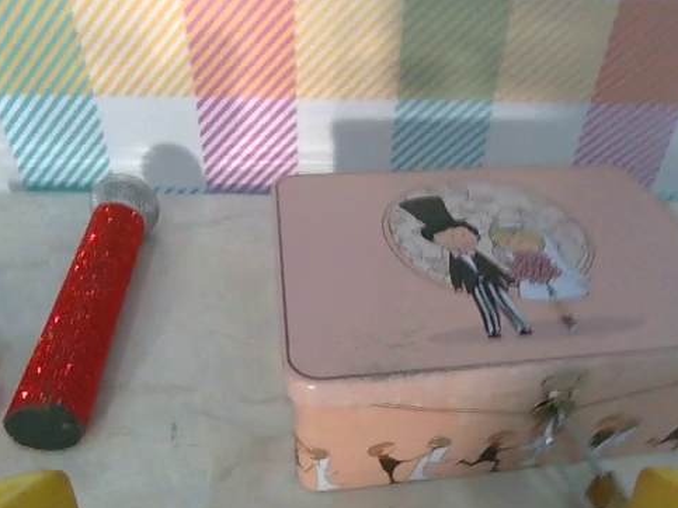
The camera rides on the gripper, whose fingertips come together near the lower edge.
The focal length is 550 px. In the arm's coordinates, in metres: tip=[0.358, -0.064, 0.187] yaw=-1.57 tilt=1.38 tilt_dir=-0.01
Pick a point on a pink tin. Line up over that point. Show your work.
Pink tin: at (444, 291)
Going straight down, the gripper lands: below the image
Offset right in the image ~ 0.051 m
Offset up in the image ~ 0.162 m
Image right, in the arm's axes = (cos(yaw), sin(yaw)) = (cos(-1.57), sin(-1.57)) = (0.001, -1.000)
Image up, in the arm's axes = (-sin(yaw), cos(yaw)) = (1.000, 0.001)
Move = offset right * image right + offset up * image up = 0.051 * (0.001, -1.000) + 0.162 * (1.000, 0.001) = (0.162, -0.051) m
Target = tip + move = (0.358, -0.064) + (0.162, -0.051) = (0.520, -0.115) m
Distance to move = sqrt(0.162**2 + (-0.051)**2) = 0.170 m
Lined up to begin with (within 0.02 m)? 0.170 >= 0.02, so no
